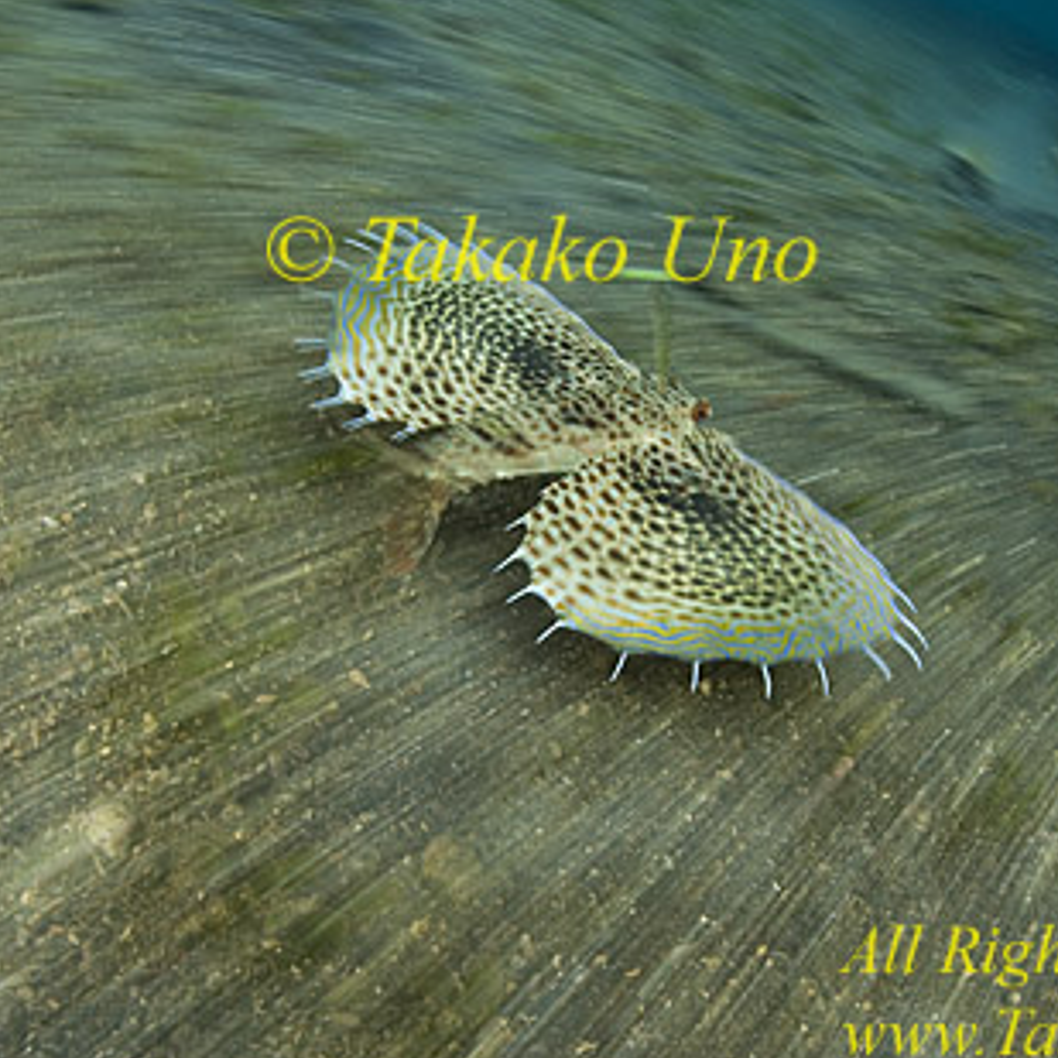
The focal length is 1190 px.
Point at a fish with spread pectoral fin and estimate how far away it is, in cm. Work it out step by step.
Location: (621, 481)
Edges: (340, 296), (888, 672)
Apparent size = √((888 - 340)² + (672 - 296)²) = 665 px
True size ≈ 24.5 cm
Distance = focal length · true size / apparent size = 1190 · 24.5 / 665 = 43.8 cm
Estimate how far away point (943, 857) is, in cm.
40.4
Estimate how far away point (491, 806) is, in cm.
37.1
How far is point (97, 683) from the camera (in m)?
0.358
